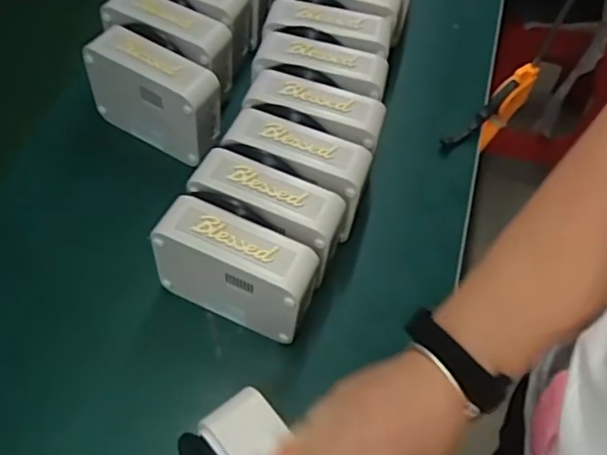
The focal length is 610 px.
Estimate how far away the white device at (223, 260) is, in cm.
50.6
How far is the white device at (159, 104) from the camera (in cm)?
59.6
